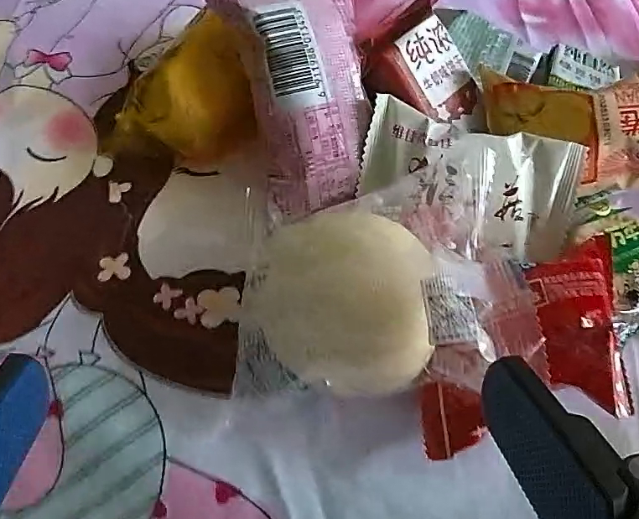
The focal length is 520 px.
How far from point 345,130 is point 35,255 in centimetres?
13.0

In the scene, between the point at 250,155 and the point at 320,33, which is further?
the point at 250,155

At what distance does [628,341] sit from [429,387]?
0.334 ft

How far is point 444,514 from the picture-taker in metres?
0.16

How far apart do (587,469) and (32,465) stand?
0.538ft

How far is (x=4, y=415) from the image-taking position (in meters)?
0.08

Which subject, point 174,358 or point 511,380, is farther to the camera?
point 174,358

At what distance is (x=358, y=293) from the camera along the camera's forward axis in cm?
13.4

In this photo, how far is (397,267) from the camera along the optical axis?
134mm

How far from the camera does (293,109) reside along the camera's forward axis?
0.17 metres

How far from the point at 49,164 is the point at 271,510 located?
168mm

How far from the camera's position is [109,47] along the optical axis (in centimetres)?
23.0

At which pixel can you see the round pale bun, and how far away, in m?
(339, 303), 0.136 m

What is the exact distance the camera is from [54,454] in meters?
0.15

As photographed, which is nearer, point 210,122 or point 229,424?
point 229,424

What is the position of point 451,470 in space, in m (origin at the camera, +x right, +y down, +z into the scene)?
(0.047, 0.073, 0.165)

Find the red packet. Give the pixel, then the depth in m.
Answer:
(575, 331), 0.150 m

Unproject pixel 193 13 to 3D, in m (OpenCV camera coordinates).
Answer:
(-0.066, -0.132, 0.250)

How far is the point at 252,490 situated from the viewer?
15.6 cm
